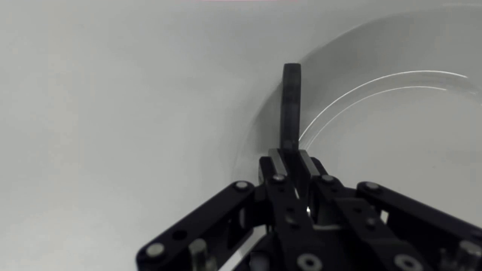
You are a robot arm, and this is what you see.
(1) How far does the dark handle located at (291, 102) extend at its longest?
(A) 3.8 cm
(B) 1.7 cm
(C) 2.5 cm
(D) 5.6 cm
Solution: D
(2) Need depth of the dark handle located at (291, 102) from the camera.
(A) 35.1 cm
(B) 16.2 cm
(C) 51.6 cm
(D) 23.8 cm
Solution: B
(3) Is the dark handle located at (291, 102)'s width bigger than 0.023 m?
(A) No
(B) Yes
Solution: A
